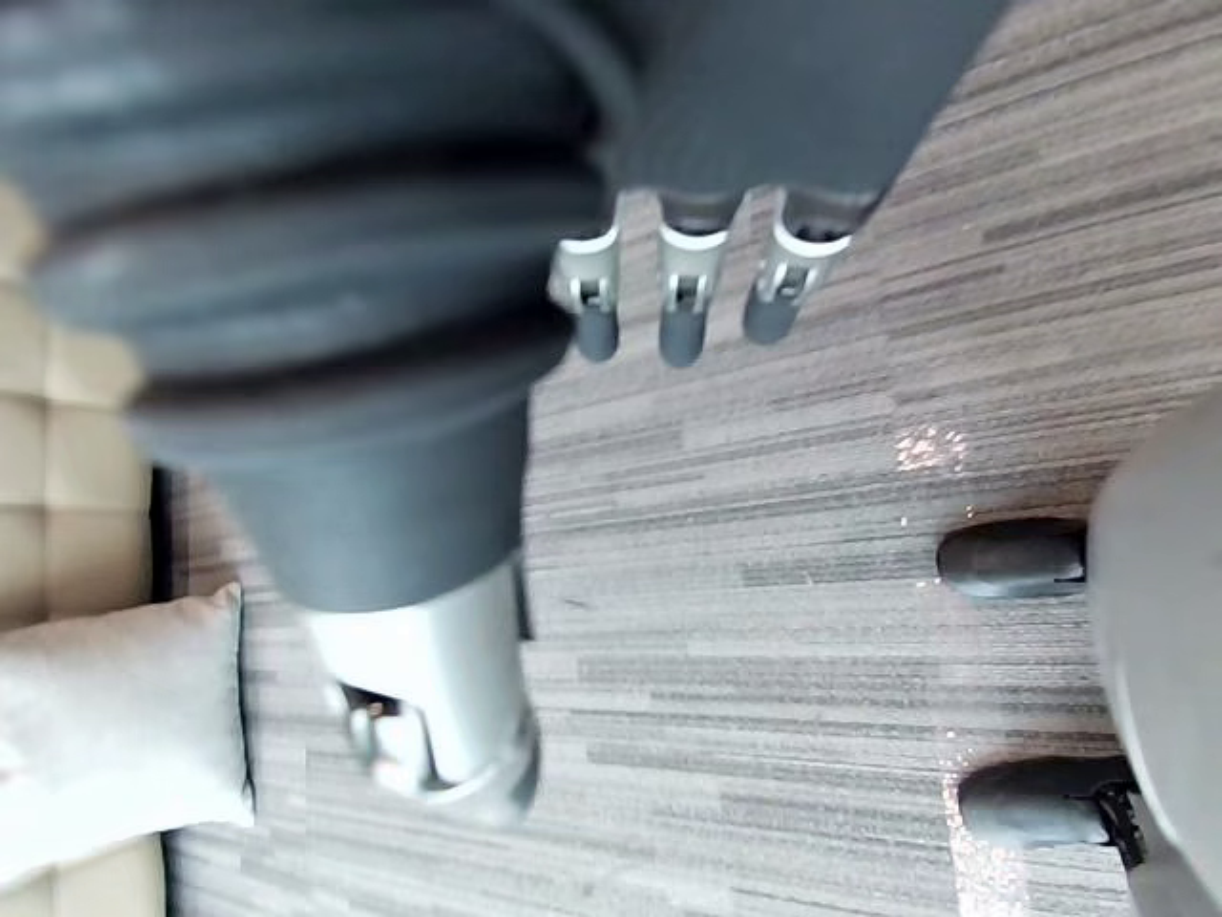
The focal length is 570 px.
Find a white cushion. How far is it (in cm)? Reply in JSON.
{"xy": [117, 734], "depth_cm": 88.1}
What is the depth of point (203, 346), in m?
0.10
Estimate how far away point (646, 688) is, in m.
0.67
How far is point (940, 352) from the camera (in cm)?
51.2
